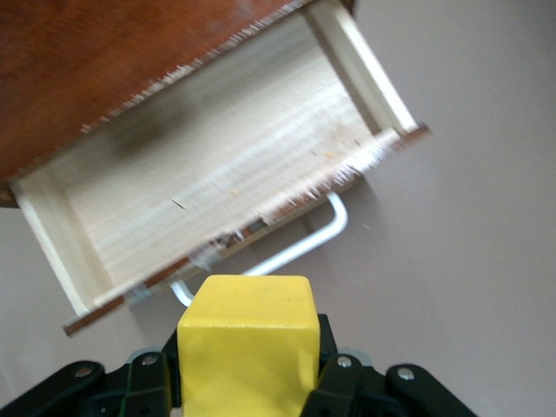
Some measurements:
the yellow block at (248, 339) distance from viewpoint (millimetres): 112
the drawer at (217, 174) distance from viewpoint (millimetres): 326
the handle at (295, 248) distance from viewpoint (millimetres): 288
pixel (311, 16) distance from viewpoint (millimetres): 314
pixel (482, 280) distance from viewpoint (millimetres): 414
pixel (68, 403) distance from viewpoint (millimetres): 97
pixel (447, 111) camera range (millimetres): 430
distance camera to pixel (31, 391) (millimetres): 100
